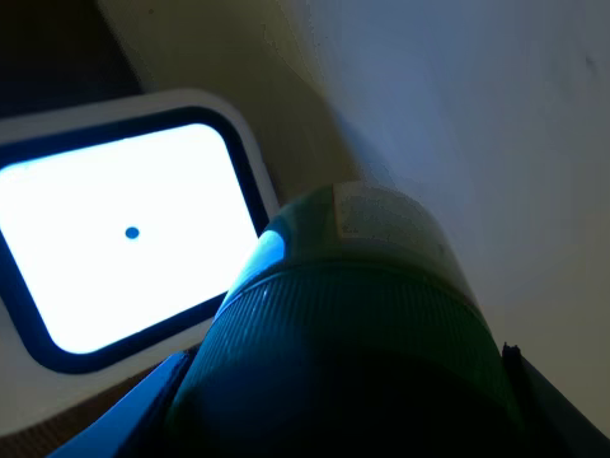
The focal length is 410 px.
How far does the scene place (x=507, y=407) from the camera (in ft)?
0.226

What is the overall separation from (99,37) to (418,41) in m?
0.171

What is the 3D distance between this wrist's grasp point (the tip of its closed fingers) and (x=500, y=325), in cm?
11.5

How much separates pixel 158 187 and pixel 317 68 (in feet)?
0.263

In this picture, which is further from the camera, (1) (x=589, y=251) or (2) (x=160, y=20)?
(2) (x=160, y=20)

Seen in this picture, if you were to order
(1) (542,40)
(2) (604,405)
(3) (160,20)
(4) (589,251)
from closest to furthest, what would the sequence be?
1. (1) (542,40)
2. (4) (589,251)
3. (2) (604,405)
4. (3) (160,20)

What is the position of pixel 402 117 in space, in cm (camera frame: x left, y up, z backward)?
(-3.8, 4.4, -15.9)

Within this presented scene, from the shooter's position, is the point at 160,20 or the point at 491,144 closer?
the point at 491,144

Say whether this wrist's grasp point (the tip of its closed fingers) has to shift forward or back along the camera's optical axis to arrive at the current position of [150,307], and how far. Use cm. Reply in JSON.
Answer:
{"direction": "forward", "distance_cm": 5.1}

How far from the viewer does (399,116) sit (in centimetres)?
16.0

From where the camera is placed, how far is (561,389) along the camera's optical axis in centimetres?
17.4

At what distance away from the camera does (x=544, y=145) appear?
13.4 centimetres

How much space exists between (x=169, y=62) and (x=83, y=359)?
15.3cm

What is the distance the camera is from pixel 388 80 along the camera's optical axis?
15.6 cm

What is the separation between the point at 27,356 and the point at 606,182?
0.622 ft

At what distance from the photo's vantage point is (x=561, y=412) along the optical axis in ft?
0.209

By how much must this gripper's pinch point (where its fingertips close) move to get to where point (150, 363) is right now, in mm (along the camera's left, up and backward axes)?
(60, -11, -50)

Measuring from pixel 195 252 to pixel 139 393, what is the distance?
83mm

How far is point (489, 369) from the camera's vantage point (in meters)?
0.068

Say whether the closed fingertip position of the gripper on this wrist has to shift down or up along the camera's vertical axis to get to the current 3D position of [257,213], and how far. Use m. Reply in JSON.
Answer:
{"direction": "up", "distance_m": 0.041}

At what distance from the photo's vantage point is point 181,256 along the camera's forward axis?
0.152 meters

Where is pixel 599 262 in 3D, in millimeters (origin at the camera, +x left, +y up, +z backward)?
(-107, -12, -140)

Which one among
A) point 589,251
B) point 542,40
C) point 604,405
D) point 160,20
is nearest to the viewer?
point 542,40

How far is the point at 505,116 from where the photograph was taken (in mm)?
137

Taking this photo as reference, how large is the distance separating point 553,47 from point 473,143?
0.039 m

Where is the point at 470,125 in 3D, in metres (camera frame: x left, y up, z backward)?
(-0.060, 0.038, -0.145)
